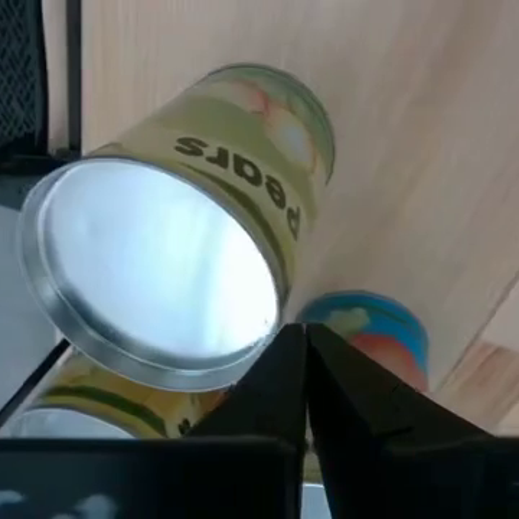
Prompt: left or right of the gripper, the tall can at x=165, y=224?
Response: left

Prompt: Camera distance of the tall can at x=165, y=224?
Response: 11.2 cm

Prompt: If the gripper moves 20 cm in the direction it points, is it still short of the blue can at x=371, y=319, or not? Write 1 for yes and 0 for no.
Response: 0

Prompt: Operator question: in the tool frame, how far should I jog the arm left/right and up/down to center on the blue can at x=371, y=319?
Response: right: 3.9 cm, then down: 3.7 cm

